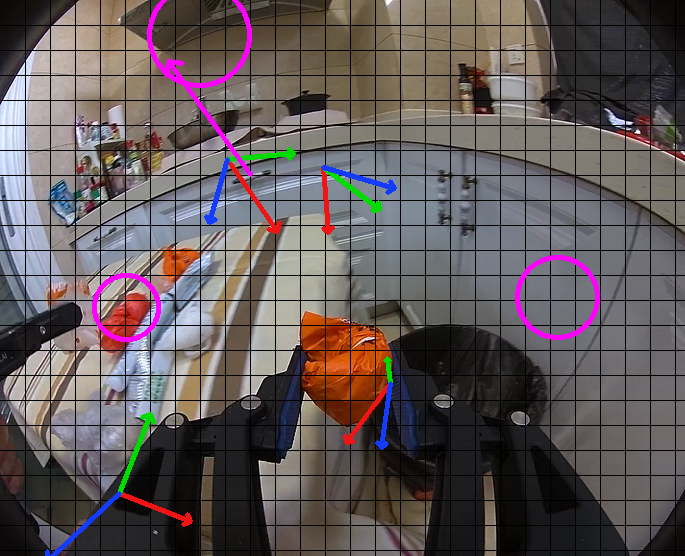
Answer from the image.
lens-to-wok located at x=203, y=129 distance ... 28 inches
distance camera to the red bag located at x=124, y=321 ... 9 inches
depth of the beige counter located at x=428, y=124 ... 17 inches
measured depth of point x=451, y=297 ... 24 inches
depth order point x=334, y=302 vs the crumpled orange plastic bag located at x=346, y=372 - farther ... point x=334, y=302
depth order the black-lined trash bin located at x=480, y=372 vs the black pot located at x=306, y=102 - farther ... the black pot
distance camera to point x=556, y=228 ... 10 inches
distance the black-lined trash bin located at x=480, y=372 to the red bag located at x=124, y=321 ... 21 inches
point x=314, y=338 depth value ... 4 inches
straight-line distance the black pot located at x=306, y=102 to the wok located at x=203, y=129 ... 16 inches
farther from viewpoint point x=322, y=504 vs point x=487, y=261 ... point x=487, y=261
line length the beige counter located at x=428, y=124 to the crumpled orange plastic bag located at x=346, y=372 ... 21 inches
